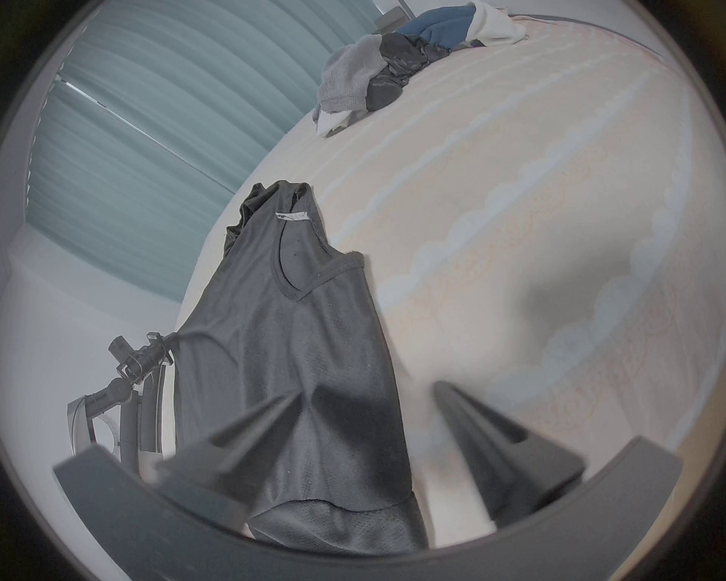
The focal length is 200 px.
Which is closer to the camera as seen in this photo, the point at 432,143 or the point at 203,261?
the point at 432,143

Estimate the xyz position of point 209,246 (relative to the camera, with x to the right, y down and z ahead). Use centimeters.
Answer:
(-71.3, -20.5, 75.5)

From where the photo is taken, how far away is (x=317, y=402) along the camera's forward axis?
0.338 feet

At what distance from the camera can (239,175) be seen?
3.924 ft

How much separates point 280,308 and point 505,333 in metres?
0.158

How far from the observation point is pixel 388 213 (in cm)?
13.5

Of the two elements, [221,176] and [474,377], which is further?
[221,176]

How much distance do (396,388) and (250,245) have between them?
0.283 meters

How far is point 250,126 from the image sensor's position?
3.184 ft

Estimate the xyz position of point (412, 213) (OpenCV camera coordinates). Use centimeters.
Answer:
(3.3, -5.0, 12.1)

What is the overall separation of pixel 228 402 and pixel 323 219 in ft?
0.694

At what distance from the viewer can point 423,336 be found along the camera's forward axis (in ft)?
0.294

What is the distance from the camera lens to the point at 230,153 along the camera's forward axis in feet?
3.445

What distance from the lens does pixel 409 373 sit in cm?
8.6

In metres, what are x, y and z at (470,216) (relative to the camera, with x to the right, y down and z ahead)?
(0.060, -0.041, 0.096)

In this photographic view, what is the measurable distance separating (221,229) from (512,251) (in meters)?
0.954

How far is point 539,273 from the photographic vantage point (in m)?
0.067

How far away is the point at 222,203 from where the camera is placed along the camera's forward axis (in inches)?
51.14

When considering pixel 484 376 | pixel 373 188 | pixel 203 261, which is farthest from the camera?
pixel 203 261

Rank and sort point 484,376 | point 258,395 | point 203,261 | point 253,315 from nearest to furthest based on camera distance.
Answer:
point 484,376 → point 258,395 → point 253,315 → point 203,261

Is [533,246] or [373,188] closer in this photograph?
[533,246]

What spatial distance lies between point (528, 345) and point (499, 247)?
47mm

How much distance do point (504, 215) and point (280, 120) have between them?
158.8 cm
